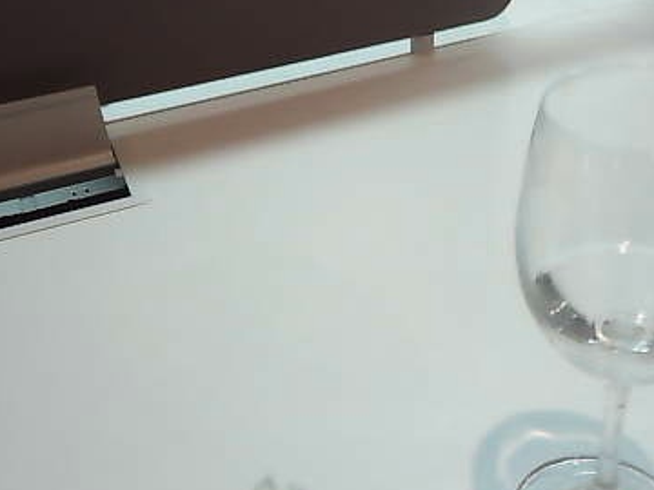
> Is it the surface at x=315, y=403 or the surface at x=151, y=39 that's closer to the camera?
The surface at x=315, y=403
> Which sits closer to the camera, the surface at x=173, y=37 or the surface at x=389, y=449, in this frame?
The surface at x=389, y=449
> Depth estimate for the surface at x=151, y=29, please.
Approximately 682mm
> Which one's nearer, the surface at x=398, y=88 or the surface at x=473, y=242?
The surface at x=473, y=242
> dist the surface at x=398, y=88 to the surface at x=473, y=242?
Approximately 252mm
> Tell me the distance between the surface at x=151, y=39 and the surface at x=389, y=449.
Approximately 431mm
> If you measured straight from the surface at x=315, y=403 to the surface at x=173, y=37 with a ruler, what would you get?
Approximately 388mm
